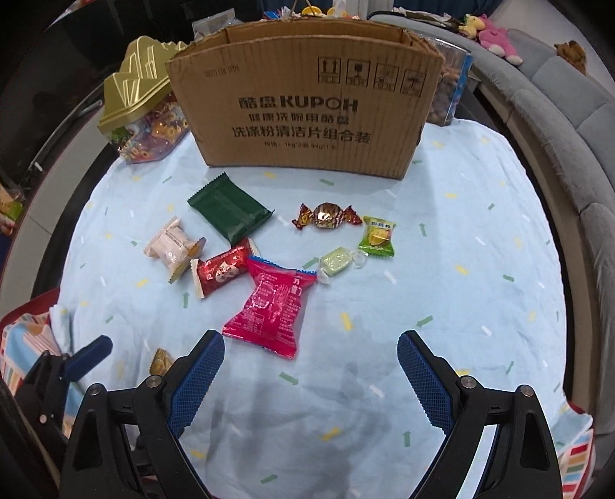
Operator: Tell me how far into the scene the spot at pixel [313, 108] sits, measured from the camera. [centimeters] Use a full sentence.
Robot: The camera is separated from the spot at pixel [313, 108] by 17.1 centimeters.
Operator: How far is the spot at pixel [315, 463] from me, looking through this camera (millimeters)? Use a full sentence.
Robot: The range from the camera to the spot at pixel [315, 463] is 137 millimeters.
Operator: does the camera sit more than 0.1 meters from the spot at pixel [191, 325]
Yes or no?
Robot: Yes
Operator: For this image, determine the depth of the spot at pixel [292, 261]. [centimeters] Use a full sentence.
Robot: In camera coordinates, the spot at pixel [292, 261] has a depth of 20.6 centimeters.
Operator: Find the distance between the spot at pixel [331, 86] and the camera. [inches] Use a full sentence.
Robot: The distance from the camera to the spot at pixel [331, 86] is 5.8 inches.
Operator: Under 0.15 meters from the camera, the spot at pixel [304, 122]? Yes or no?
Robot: No
